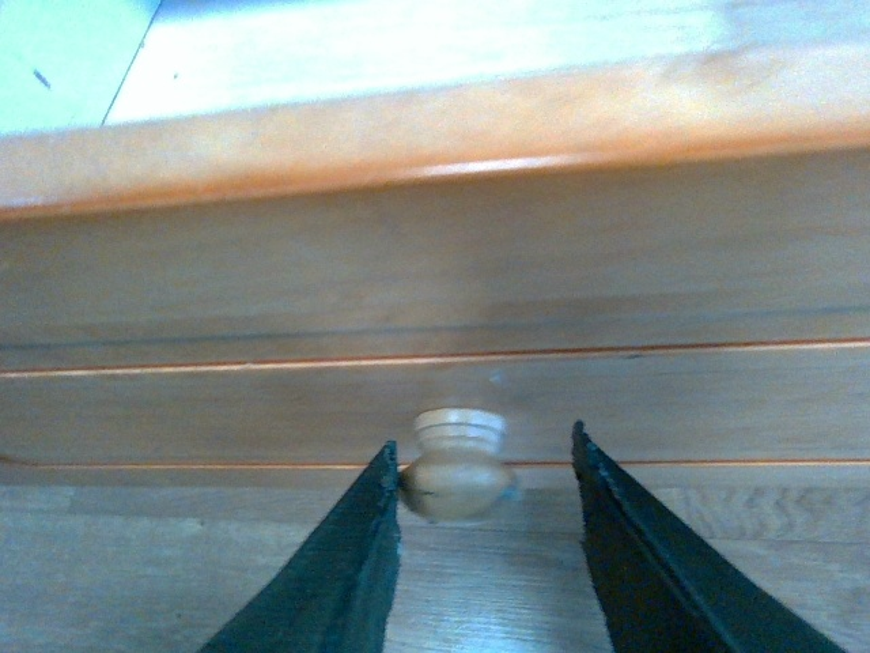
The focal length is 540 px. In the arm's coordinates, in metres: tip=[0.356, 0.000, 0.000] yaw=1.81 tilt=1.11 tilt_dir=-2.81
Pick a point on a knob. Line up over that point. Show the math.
Knob: pixel (457, 468)
Spot straight below the gripper: (479, 457)
Offset right in the picture ≈ -0.004 m
Offset up in the picture ≈ -0.002 m
Picture right, in the arm's axes = (cos(yaw), sin(yaw)) = (cos(1.81), sin(1.81)) = (-0.237, 0.972)
Picture up, in the arm's axes = (-sin(yaw), cos(yaw)) = (-0.972, -0.237)
Move = offset right * picture right + offset up * picture up = -0.004 * (-0.237, 0.972) + (-0.002) * (-0.972, -0.237) = (0.003, -0.003) m
Target = tip + move = (0.356, 0.000) + (0.003, -0.003) = (0.359, -0.003) m
Length of the move = sqrt(0.003^2 + (-0.003)^2) = 0.004 m
Lined up to begin with (within 0.02 m)? 0.004 < 0.02, so yes
